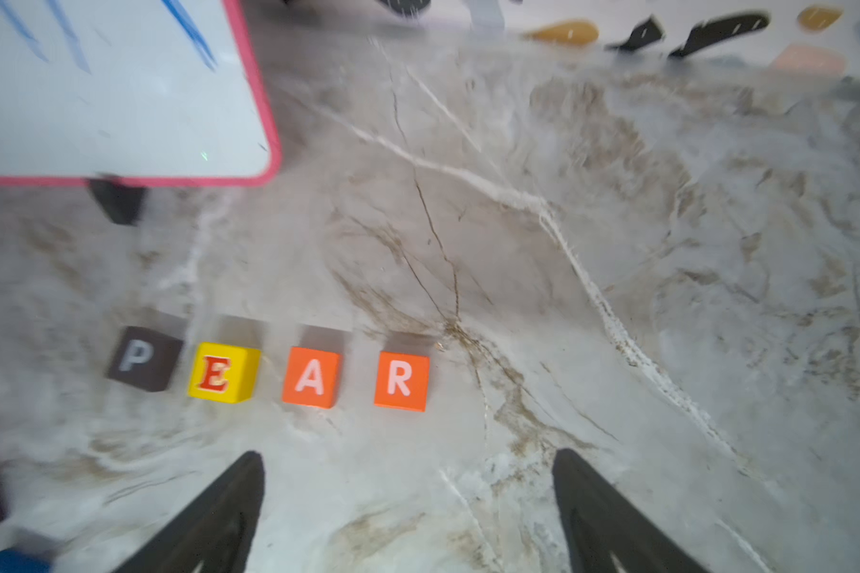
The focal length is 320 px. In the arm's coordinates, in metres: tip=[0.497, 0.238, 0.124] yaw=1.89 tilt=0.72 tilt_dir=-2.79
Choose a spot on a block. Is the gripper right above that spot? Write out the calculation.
Block: pixel (146, 353)
Spot straight below the gripper: (415, 421)
Offset right in the picture ≈ -0.158 m
Offset up in the picture ≈ 0.036 m
Picture right, in the arm's axes = (cos(yaw), sin(yaw)) = (cos(1.89), sin(1.89)) = (-0.314, 0.949)
Picture up, in the arm's axes = (-sin(yaw), cos(yaw)) = (-0.949, -0.314)
Move = offset right × picture right + offset up × picture up = -0.158 × (-0.314, 0.949) + 0.036 × (-0.949, -0.314) = (0.015, -0.161) m
Target = tip + move = (0.497, 0.238) + (0.015, -0.161) = (0.512, 0.077) m
Length of the move = √(0.015² + (-0.161)²) = 0.162 m
Lined up (within 0.02 m)? 0.162 ≥ 0.02, so no
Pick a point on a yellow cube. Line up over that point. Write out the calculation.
Yellow cube: pixel (223, 378)
Spot straight below the gripper: (415, 421)
Offset right in the picture ≈ -0.108 m
Offset up in the picture ≈ 0.023 m
Picture right, in the arm's axes = (cos(yaw), sin(yaw)) = (cos(1.89), sin(1.89)) = (-0.314, 0.949)
Picture up, in the arm's axes = (-sin(yaw), cos(yaw)) = (-0.949, -0.314)
Move = offset right × picture right + offset up × picture up = -0.108 × (-0.314, 0.949) + 0.023 × (-0.949, -0.314) = (0.012, -0.110) m
Target = tip + move = (0.497, 0.238) + (0.012, -0.110) = (0.509, 0.128) m
Length of the move = √(0.012² + (-0.110)²) = 0.111 m
Lined up to begin with (within 0.02 m)? 0.111 ≥ 0.02, so no
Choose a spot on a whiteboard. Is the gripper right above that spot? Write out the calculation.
Whiteboard: pixel (121, 88)
Spot straight below the gripper: (415, 421)
Offset right in the picture ≈ -0.151 m
Offset up in the picture ≈ 0.157 m
Picture right, in the arm's axes = (cos(yaw), sin(yaw)) = (cos(1.89), sin(1.89)) = (-0.314, 0.949)
Picture up, in the arm's axes = (-sin(yaw), cos(yaw)) = (-0.949, -0.314)
Move = offset right × picture right + offset up × picture up = -0.151 × (-0.314, 0.949) + 0.157 × (-0.949, -0.314) = (-0.102, -0.193) m
Target = tip + move = (0.497, 0.238) + (-0.102, -0.193) = (0.395, 0.045) m
Length of the move = √((-0.102)² + (-0.193)²) = 0.218 m
Lined up (within 0.02 m)? 0.218 ≥ 0.02, so no
